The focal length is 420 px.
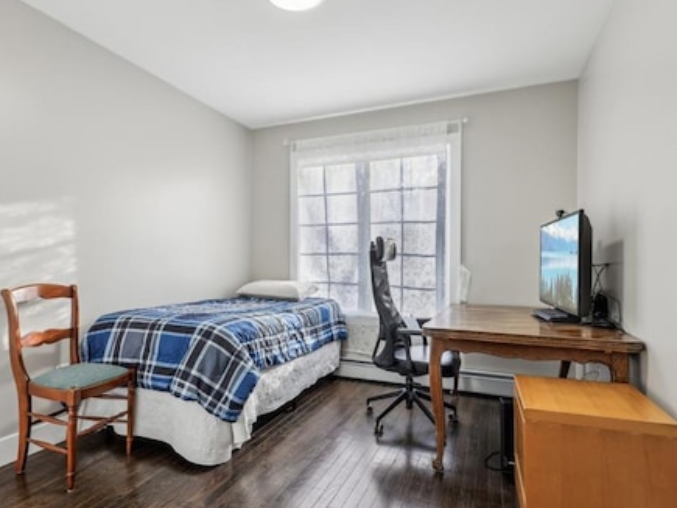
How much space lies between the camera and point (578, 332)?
217 cm

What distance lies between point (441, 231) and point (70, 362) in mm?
3120

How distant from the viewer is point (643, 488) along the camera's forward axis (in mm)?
1490

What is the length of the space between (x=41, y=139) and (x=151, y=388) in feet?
5.43

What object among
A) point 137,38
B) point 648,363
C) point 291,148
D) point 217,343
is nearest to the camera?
point 648,363

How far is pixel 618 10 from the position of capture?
2.49 m

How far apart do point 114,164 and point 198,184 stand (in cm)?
95

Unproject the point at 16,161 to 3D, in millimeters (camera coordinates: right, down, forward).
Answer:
(-1867, -534, 2283)

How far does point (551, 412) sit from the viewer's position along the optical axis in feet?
5.26

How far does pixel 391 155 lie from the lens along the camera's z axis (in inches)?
161

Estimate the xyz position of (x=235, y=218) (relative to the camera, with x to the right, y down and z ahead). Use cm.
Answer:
(-111, -37, 439)

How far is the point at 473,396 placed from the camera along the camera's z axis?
11.9 feet

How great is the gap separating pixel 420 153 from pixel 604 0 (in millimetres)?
1696

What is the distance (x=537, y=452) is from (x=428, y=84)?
2.96m

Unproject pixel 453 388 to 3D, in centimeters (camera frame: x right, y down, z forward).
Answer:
(89, 107, 338)

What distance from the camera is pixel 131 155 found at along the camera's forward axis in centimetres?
309

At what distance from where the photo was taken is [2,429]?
2154 millimetres

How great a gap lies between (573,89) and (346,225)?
7.18 feet

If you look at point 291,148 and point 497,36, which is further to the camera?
point 291,148

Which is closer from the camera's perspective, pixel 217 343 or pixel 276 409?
pixel 217 343

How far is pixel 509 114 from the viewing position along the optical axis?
3750mm

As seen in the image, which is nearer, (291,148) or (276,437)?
(276,437)

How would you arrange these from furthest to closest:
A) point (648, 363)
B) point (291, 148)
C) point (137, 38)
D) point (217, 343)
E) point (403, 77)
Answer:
1. point (291, 148)
2. point (403, 77)
3. point (137, 38)
4. point (217, 343)
5. point (648, 363)
